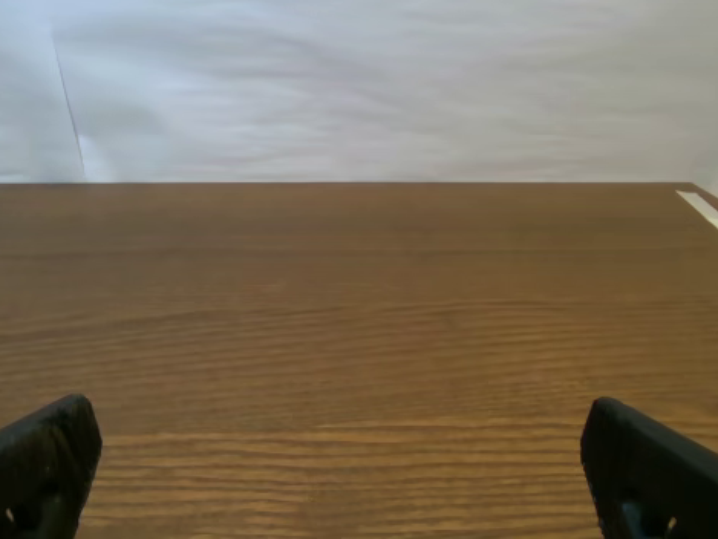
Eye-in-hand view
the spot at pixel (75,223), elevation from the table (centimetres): 0
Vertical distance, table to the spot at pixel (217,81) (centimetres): 12
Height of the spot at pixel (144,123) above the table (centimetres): 7
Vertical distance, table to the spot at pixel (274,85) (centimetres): 12
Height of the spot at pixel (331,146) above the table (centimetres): 5
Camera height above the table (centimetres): 25
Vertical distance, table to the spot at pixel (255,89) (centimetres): 12
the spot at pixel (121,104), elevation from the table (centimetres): 10
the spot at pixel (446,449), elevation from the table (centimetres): 0
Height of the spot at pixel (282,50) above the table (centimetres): 16
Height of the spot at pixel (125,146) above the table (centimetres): 5
